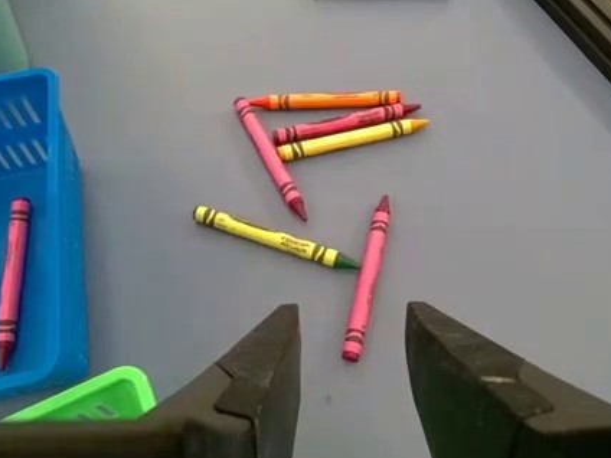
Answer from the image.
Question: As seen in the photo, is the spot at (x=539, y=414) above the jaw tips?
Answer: No.

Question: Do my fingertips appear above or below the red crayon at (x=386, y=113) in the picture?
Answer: The fingertips appear below the red crayon at (x=386, y=113) in the picture.

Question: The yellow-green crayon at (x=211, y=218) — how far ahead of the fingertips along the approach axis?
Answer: Around 140 millimetres forward.

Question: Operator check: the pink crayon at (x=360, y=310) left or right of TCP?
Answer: right

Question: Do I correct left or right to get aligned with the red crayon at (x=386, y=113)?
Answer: Hmm, right.

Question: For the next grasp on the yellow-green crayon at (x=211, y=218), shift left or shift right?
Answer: Confirmed: left.

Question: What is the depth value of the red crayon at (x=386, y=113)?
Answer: Looks like 277 millimetres.

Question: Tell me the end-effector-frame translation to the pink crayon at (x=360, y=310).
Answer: Shift 15 millimetres right, 47 millimetres down and 103 millimetres forward.

